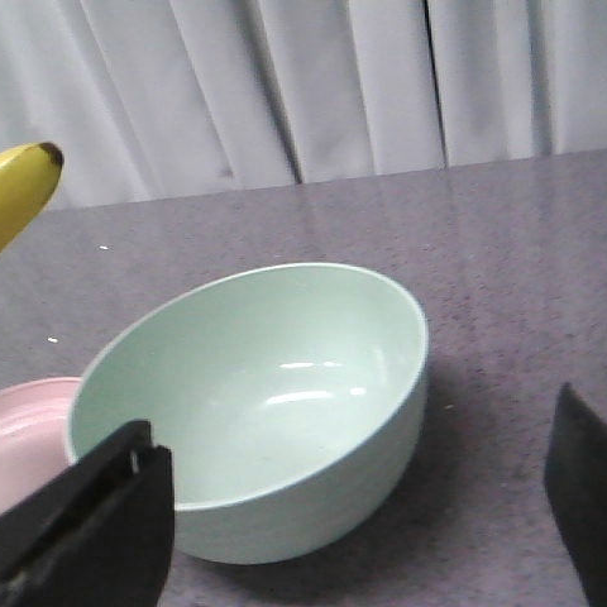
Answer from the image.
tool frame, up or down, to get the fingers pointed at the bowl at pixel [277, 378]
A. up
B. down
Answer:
B.
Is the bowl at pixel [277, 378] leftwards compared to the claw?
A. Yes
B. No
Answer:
A.
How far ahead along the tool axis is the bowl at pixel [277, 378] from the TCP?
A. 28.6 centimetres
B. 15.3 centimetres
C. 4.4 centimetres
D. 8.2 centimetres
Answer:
A.
